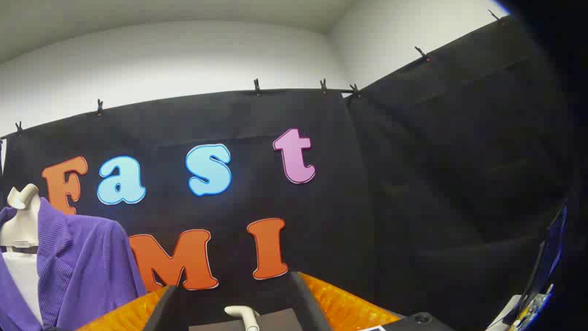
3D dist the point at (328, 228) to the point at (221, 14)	196.8 cm
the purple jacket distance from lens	23.0 cm
